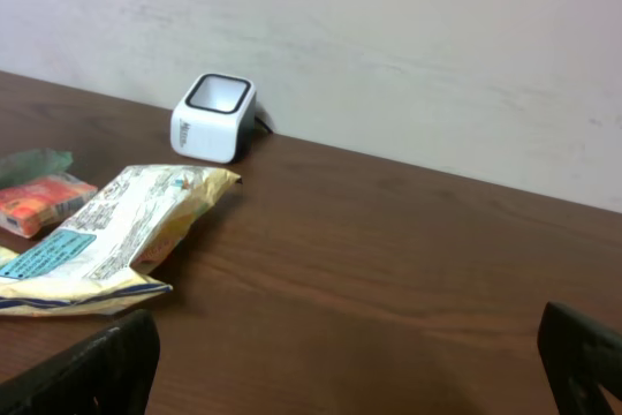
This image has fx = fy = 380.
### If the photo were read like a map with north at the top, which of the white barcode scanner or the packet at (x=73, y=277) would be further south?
the packet

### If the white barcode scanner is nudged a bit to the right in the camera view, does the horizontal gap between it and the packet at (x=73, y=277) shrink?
no

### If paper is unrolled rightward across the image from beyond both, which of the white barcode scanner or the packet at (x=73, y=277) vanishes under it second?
the white barcode scanner

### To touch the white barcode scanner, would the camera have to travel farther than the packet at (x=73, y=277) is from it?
yes

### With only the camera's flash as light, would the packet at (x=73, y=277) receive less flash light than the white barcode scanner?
no

